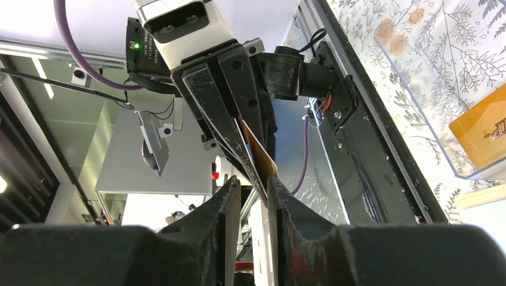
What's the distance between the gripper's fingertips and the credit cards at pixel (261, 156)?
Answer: about 2.2 inches
